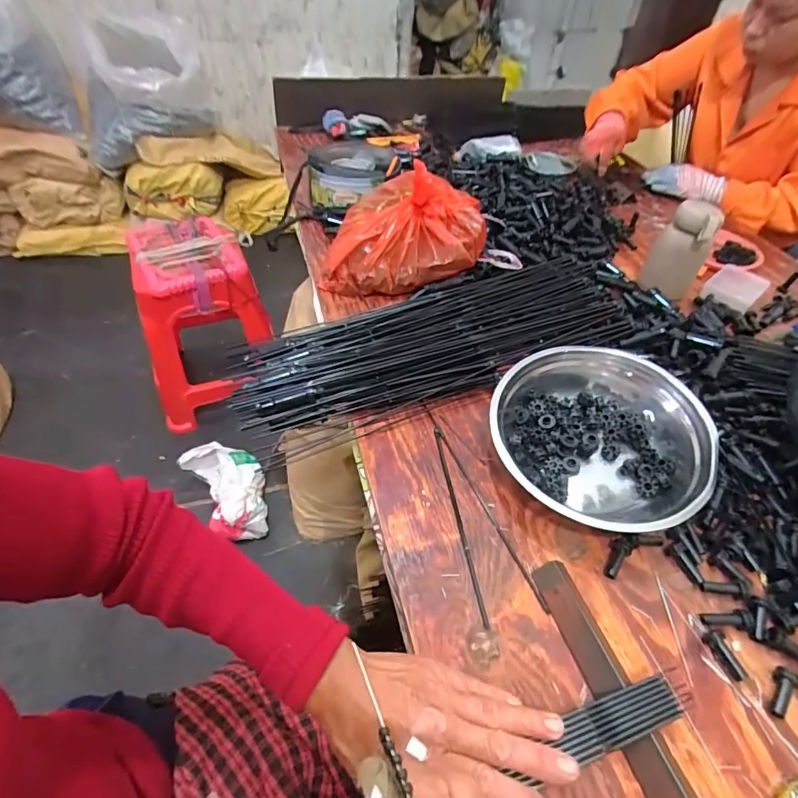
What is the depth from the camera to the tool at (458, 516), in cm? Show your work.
Opposite edges: (435, 426), (488, 631)
Real size across the line of sight ≈ 21.8 cm
Size in pixels = sqrt((488 - 435)^2 + (631 - 426)^2) = 212 px
Focal length ≈ 460 px
Depth = focal length * real size / size in pixels = 460 * 21.8 / 212 = 47.3 cm
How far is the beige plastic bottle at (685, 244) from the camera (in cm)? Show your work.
Opposite edges: (707, 201), (658, 291)
Real size across the line of sight ≈ 16.2 cm
Size in pixels = sqrt((707 - 658)^2 + (291 - 201)^2) = 102 px
Depth = focal length * real size / size in pixels = 460 * 16.2 / 102 = 73.1 cm
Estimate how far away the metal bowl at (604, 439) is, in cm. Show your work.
Opposite edges: (491, 439), (719, 439)
Real size across the line of sight ≈ 24.5 cm
Size in pixels = 719 - 491 = 228 px
Depth = focal length * real size / size in pixels = 460 * 24.5 / 228 = 49.4 cm
